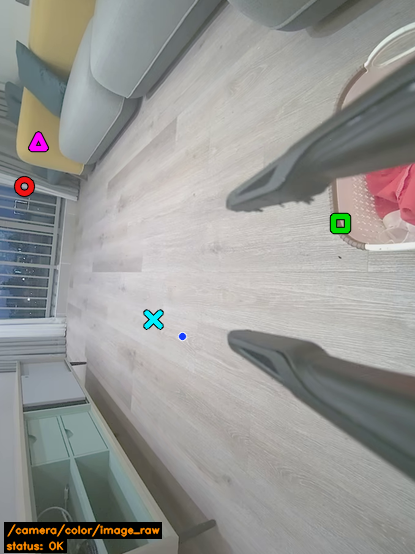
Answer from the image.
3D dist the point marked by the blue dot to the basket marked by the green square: 0.87 meters
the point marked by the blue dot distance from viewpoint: 1.23 meters
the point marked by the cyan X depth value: 1.50 meters
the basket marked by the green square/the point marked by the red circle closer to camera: the basket marked by the green square
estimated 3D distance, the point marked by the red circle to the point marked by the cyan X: 3.20 meters
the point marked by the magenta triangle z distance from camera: 2.69 meters
